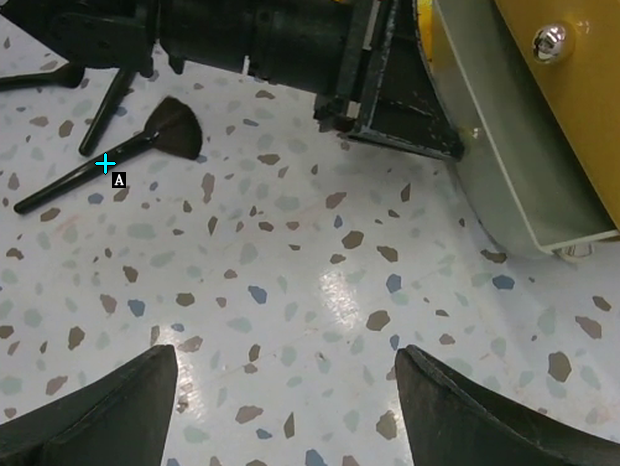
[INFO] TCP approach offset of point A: 0.30 m
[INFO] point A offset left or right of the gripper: Left 0.17 m
